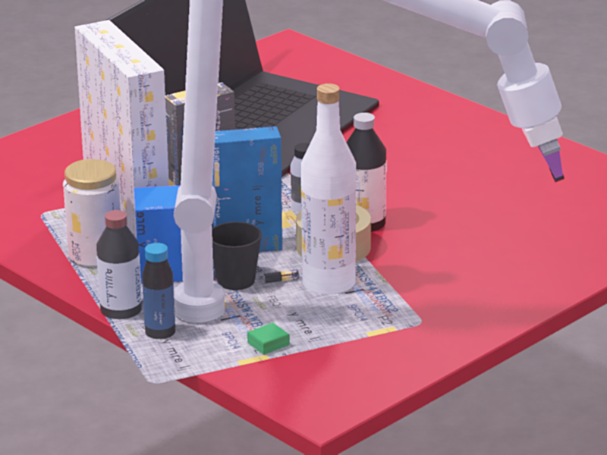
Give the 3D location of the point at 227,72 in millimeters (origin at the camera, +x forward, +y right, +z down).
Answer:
(3555, -128, -261)

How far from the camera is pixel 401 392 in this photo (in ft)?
9.025

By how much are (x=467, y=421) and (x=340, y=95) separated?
2.683ft

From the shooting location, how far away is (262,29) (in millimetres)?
5773

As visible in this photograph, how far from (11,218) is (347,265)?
556 millimetres

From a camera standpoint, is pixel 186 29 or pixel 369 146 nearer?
pixel 369 146

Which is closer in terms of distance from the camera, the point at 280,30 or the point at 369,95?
the point at 369,95

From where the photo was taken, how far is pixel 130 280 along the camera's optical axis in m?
2.901

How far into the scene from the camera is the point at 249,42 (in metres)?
3.606

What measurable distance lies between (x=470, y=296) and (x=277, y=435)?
0.413m

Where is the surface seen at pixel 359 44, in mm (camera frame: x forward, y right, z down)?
(5674, 150, -493)

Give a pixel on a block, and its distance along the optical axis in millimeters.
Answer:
(268, 338), 2835 millimeters

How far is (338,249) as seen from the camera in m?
2.948

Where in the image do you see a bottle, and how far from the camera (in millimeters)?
(158, 293), 2840 millimeters

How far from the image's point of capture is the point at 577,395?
162.40 inches

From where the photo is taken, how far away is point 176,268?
118.26 inches

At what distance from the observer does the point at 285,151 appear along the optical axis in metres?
3.359

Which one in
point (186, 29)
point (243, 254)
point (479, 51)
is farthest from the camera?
point (479, 51)

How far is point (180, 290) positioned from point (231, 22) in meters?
0.777
